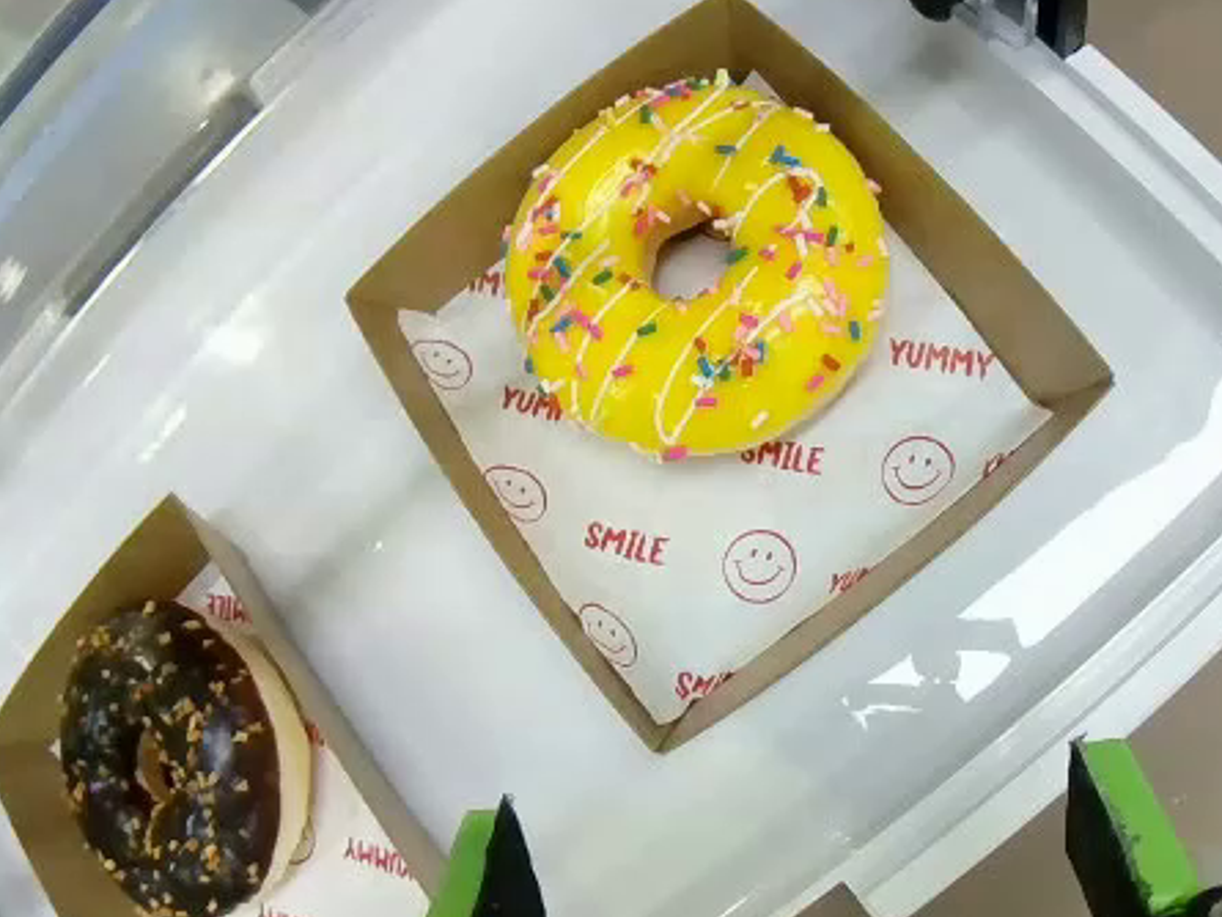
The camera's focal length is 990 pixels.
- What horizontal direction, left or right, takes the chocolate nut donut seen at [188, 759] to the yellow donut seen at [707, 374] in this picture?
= right
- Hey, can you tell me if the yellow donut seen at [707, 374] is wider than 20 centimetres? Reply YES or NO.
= NO.
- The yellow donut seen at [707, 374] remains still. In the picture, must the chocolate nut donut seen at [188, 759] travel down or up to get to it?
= up
